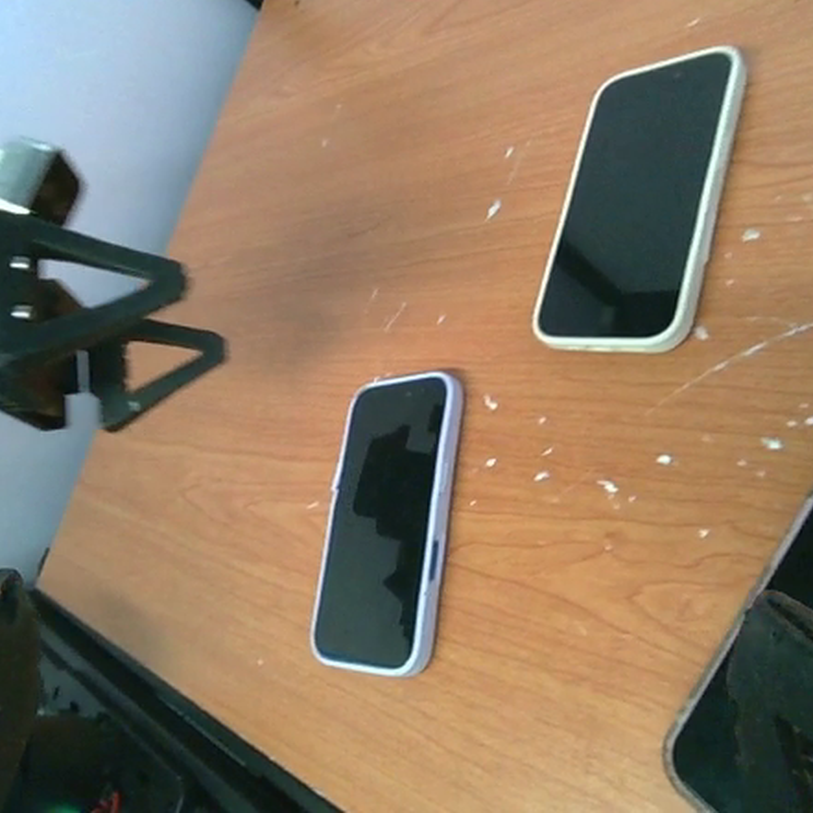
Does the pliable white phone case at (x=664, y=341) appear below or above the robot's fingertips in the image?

Above

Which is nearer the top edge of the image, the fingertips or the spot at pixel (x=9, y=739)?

The fingertips

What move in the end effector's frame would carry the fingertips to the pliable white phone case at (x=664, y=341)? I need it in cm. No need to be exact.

Right: 11 cm, down: 6 cm and forward: 20 cm

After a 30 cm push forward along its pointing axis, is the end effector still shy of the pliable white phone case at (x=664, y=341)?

No

